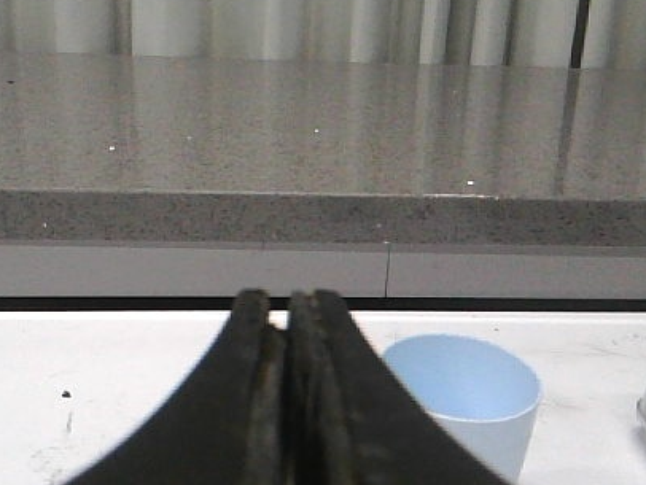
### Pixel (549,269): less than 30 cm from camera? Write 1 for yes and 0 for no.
0

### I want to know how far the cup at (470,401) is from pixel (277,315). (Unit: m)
0.191 m or so.

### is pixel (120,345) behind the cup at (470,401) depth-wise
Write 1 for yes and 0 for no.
1

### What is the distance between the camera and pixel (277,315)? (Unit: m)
Around 0.571 m.

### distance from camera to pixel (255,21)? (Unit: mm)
Depth: 1123 mm.

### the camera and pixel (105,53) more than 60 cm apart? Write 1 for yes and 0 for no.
1

